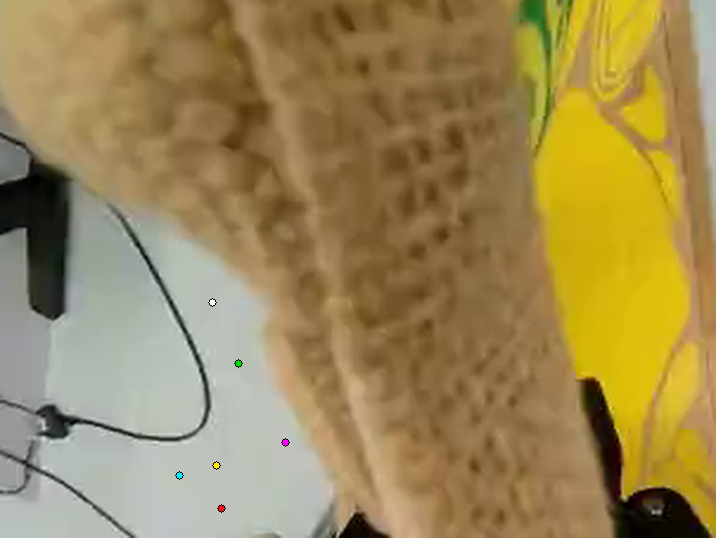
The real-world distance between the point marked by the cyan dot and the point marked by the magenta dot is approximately 0.41 m.
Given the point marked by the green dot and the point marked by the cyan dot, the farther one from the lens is the point marked by the cyan dot.
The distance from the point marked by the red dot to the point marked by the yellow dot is 0.17 m.
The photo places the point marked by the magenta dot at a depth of 1.65 m.
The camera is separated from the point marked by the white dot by 1.55 m.
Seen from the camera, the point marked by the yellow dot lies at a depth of 1.79 m.
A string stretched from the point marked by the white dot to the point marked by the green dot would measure 0.18 m.
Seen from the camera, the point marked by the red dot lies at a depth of 1.86 m.
